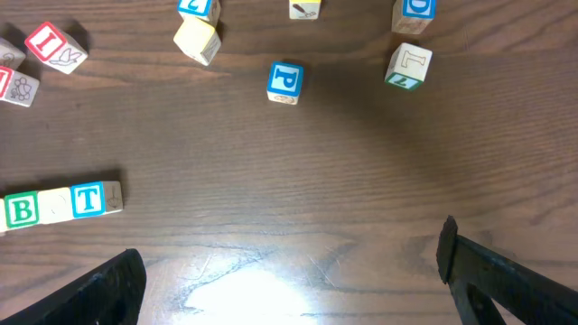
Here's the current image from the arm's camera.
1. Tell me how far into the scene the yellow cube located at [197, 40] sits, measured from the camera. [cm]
27.5 cm
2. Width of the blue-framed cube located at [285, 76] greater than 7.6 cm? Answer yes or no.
no
